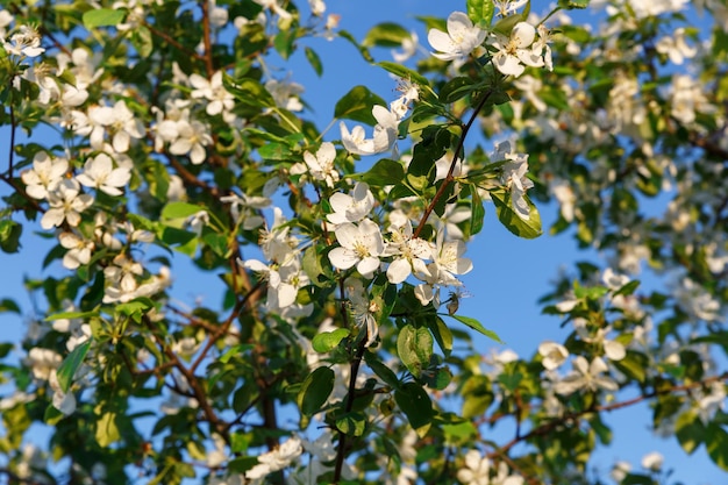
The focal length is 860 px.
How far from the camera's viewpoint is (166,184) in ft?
9.43

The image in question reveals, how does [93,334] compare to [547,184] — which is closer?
[93,334]

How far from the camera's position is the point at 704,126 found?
14.4 ft

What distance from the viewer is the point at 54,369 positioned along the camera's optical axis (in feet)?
9.12

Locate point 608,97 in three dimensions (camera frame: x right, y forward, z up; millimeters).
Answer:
(1209, 4223, 718)

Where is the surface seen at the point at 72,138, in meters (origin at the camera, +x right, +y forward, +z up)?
(-0.88, 2.58, 0.31)

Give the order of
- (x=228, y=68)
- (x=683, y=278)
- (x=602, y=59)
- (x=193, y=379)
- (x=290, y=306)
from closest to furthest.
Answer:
(x=290, y=306), (x=193, y=379), (x=228, y=68), (x=602, y=59), (x=683, y=278)

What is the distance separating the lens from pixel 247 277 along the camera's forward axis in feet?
9.83

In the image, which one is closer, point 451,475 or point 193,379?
point 193,379

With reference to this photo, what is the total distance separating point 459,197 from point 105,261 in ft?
4.07

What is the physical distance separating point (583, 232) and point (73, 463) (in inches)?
115

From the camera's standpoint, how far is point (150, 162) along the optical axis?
2850 millimetres

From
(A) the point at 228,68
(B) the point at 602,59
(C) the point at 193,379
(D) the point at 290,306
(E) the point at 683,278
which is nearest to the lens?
(D) the point at 290,306

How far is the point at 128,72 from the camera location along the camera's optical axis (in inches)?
123

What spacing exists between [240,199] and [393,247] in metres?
0.87

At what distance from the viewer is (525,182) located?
5.36 ft

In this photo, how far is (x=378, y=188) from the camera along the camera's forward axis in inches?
74.5

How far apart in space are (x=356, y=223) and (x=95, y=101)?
1414 millimetres

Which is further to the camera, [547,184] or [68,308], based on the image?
[547,184]

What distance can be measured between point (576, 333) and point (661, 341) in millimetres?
823

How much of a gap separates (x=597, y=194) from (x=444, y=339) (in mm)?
3278

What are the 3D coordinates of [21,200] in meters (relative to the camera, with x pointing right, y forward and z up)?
(-0.97, 2.43, 0.12)

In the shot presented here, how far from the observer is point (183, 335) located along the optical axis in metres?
3.03
